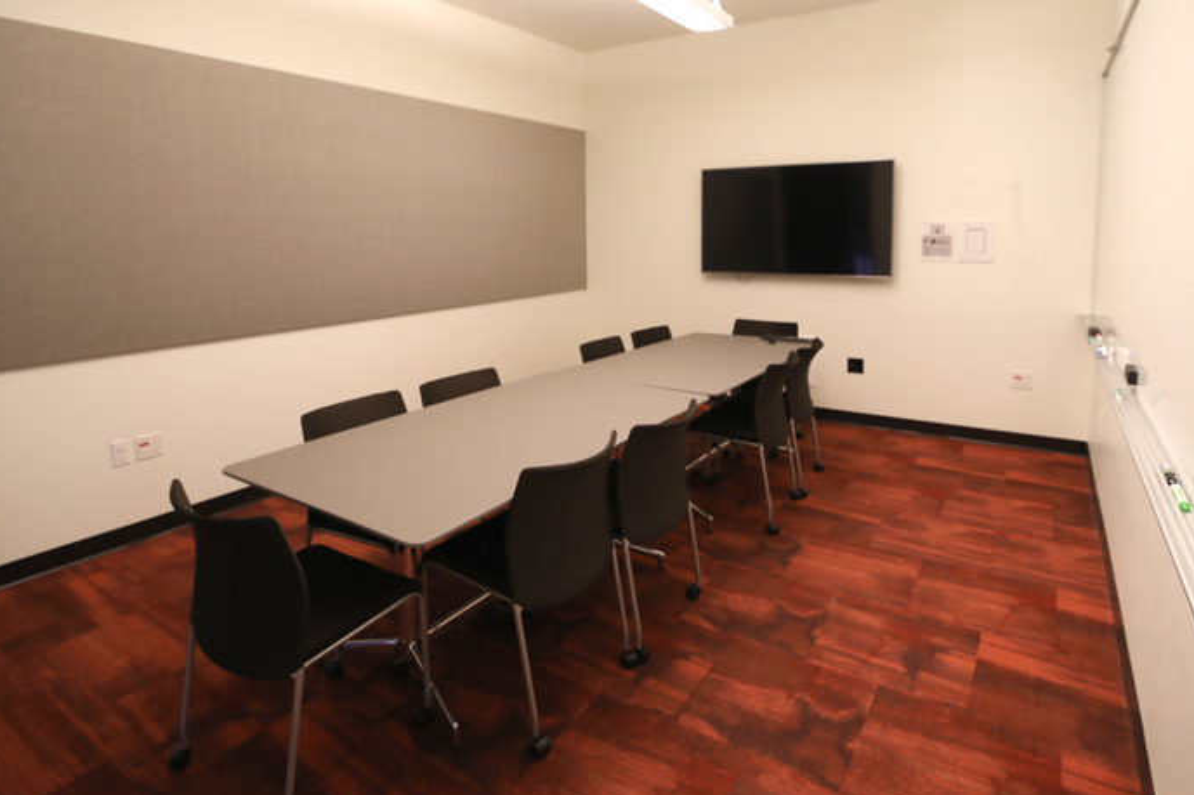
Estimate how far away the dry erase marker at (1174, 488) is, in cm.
166.0
